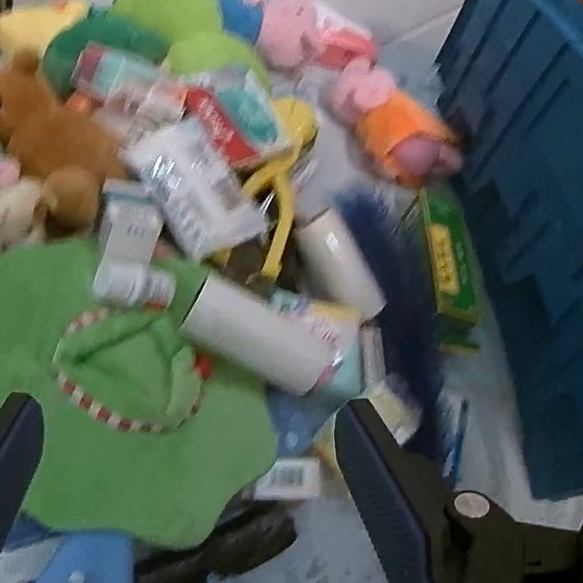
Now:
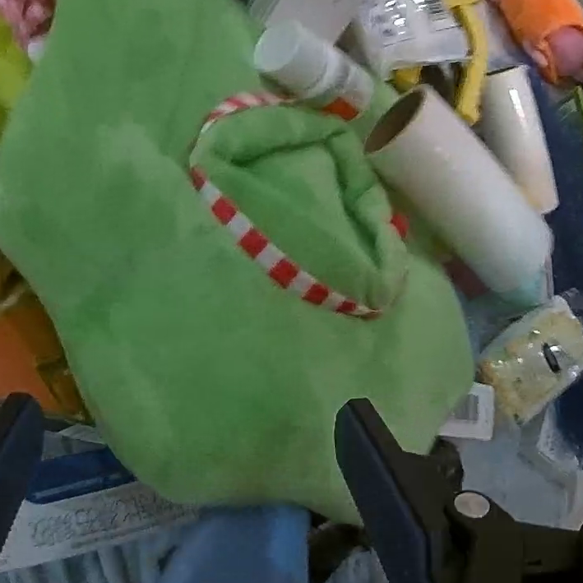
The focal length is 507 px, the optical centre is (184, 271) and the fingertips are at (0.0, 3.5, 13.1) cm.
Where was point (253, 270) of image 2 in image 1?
[86, 417]
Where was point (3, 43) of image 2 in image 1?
out of view
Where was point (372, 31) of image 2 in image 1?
[185, 235]
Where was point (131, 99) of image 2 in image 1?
[16, 335]
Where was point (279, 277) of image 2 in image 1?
[102, 418]
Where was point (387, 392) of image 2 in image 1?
[185, 475]
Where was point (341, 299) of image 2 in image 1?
[140, 425]
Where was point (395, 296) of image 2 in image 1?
[187, 416]
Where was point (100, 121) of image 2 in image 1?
[0, 351]
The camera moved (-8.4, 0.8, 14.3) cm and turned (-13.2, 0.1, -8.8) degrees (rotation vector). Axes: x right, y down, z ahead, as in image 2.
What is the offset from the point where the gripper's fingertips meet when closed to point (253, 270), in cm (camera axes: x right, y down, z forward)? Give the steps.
Match in image 1: (86, 417)
Lens distortion: small
With the camera's turn undone = (86, 417) rotated by (13.2, -0.1, 8.8) degrees = (77, 281)
Parallax in x = 77 - 253 = -176 px
Pixels from centre = 77 - 184 = -107 px
Depth = (focal length × move right - pixels from centre × move ahead) / parallax = (507 × (-8.4) - (-107) × 14.3) / (-176) = (-4258.8 - (-1530.1)) / (-176) = -2728.7 / (-176) = 15.5 cm
Right of the camera = (x - centre x) × depth / focal length = (253 - 184) × 15.5 / 507 = 2.1 cm
Down from the camera = (y - centre y) × depth / focal length = (270 - 271) × 15.5 / 507 = 0.0 cm
Offset = (right, down, depth) - fingertips = (2.1, 0.0, 15.5) - (0.0, 3.5, 13.1) = (2.1, -3.5, 2.4) cm
Between the fingers? no
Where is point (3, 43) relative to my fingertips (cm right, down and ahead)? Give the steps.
Match in image 1: out of view, so can't triangulate
Estimated depth ≈ 14.3 cm
Right of the camera ≈ -5.8 cm
Down from the camera ≈ -7.3 cm
Offset = (right, down, depth) - fingertips = (-5.8, -7.3, 14.3) - (0.0, 3.5, 13.1) = (-5.8, -10.8, 1.2) cm
Between the fingers? no
